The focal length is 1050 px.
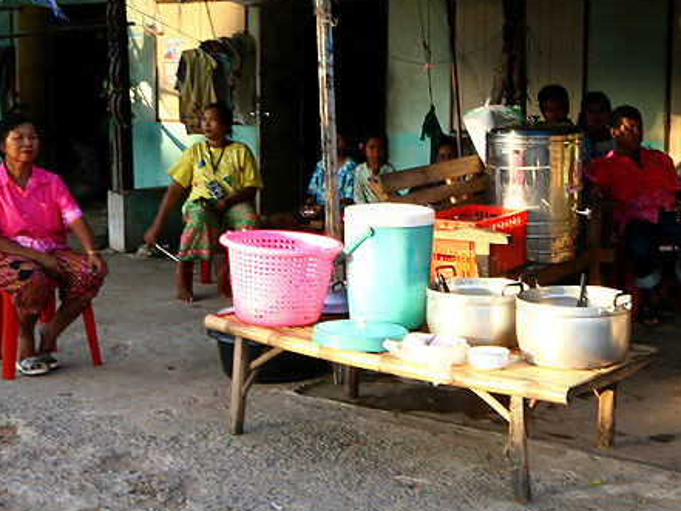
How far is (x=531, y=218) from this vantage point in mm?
5644

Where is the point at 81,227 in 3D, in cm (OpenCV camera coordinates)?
(-143, -16, 607)

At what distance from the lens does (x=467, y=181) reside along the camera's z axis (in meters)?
6.08

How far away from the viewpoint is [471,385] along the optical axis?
4013 millimetres

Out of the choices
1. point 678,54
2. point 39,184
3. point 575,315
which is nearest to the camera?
point 575,315

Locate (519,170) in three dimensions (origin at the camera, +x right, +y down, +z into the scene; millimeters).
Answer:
(971, -460, 5606)

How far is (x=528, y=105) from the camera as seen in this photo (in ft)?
28.2

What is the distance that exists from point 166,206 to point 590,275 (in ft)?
11.0

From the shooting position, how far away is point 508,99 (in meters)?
7.42

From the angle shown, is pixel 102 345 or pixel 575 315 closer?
pixel 575 315

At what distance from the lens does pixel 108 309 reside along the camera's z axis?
24.8ft

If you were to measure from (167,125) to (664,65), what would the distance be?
16.7ft

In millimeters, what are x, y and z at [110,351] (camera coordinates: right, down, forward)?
(-1359, 564, 6519)

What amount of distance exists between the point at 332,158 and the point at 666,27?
11.8ft

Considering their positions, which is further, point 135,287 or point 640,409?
point 135,287

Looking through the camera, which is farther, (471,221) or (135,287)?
(135,287)

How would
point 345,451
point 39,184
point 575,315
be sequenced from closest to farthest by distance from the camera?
point 575,315 < point 345,451 < point 39,184

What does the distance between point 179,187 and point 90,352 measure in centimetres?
210

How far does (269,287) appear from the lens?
15.0 feet

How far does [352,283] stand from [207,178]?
365cm

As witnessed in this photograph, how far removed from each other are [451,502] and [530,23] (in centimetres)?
541

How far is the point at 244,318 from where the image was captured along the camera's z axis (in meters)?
4.75

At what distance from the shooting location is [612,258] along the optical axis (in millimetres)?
6367
